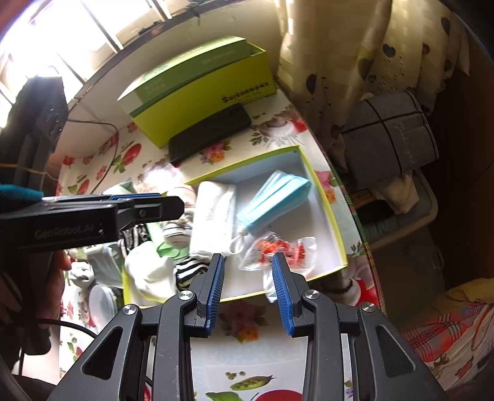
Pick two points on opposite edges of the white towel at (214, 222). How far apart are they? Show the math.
Physical size ≈ 4.7 cm
Opposite edges: (193, 219), (233, 225)
Size in the image = sqrt((233 - 193)^2 + (225 - 219)^2) = 40 px
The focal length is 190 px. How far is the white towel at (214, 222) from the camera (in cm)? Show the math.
Depth = focal length * physical size / size in the image = 190 * 4.7 / 40 = 22.3 cm
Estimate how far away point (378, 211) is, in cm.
45.6
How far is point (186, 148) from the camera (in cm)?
31.9
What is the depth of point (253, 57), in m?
0.251
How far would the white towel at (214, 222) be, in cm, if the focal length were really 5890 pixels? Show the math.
Depth = focal length * physical size / size in the image = 5890 * 4.7 / 40 = 692.1 cm
